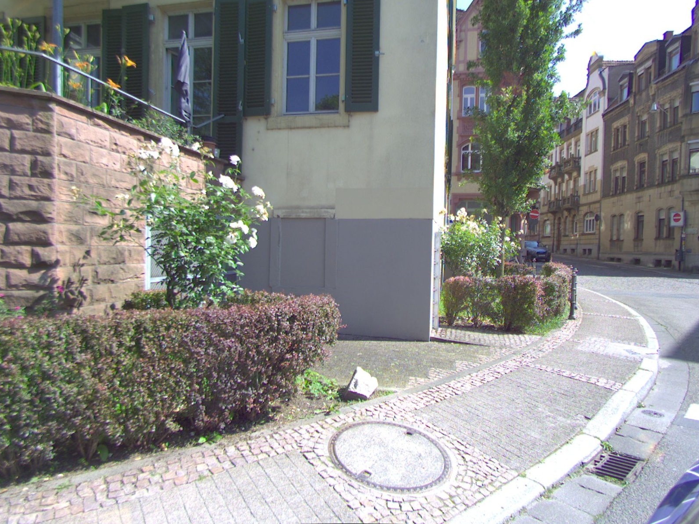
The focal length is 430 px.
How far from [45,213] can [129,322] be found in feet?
4.36

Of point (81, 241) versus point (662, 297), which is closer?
point (81, 241)

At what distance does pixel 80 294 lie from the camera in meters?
3.91

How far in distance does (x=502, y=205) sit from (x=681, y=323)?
16.4 ft

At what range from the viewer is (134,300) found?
445 cm

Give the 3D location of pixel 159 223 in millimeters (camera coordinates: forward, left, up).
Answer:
(3504, 1534, 299)

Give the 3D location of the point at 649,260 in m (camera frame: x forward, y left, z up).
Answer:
(29.49, -20.49, 0.10)

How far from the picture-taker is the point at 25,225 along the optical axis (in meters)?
3.59

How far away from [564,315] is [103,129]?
8.05 m

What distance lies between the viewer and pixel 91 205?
3.60 m

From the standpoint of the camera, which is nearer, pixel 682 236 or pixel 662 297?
pixel 662 297

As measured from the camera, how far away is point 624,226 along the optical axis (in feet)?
108

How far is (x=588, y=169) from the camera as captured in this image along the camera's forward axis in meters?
38.5

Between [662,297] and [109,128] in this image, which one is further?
[662,297]

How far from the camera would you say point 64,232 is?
3748 millimetres

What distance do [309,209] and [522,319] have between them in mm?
4229

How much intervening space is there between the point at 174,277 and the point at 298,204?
3.49m

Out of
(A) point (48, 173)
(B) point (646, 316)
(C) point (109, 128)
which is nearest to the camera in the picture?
(A) point (48, 173)

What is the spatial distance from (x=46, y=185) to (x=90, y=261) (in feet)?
2.47

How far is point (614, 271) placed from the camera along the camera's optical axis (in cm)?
2373

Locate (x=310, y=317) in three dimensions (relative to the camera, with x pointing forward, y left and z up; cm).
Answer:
(665, 59, -81)

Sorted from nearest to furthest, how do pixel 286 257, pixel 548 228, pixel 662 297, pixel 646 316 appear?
pixel 286 257, pixel 646 316, pixel 662 297, pixel 548 228

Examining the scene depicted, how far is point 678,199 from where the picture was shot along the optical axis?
26.7 meters
